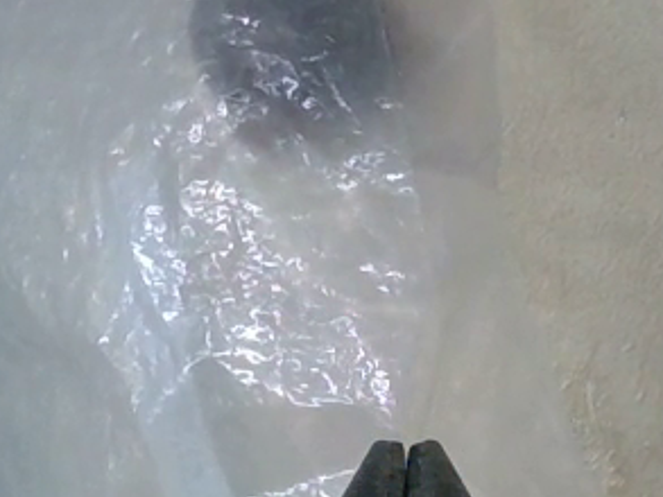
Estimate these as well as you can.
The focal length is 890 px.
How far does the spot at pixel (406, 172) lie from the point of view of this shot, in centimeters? 26.5 centimeters
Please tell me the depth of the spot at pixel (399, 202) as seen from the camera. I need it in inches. 10.4 inches
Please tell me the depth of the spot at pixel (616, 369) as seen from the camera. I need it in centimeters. 21.7 centimeters
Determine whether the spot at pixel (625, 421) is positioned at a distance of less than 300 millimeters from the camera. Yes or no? Yes
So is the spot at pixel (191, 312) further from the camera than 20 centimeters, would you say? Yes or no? Yes
